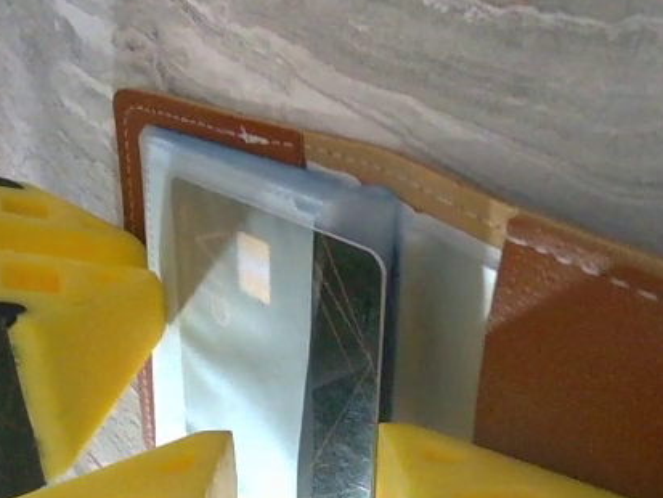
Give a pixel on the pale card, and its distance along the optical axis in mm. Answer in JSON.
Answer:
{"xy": [241, 315], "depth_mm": 116}

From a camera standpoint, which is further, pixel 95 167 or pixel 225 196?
pixel 95 167

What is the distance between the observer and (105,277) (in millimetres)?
121

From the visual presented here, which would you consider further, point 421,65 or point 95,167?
point 95,167

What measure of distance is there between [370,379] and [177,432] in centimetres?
7.0

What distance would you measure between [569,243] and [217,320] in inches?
2.78

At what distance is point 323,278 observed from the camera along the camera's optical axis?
0.321 feet

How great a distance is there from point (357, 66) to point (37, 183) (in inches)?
5.33

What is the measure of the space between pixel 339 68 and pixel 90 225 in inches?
2.93

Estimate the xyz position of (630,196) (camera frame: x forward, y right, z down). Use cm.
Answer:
(7.6, 3.6, -0.6)

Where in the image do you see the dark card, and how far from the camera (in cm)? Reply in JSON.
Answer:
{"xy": [345, 363], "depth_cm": 10.0}

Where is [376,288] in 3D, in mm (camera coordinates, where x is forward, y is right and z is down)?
(92, 6, 6)

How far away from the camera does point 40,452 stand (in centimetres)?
10.9

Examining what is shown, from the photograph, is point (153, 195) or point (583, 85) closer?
point (583, 85)

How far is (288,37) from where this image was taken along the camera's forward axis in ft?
0.343

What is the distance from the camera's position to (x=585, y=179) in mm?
79

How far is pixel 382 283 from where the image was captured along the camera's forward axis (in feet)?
0.298

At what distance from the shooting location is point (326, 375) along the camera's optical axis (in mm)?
103

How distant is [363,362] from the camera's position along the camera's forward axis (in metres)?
0.097
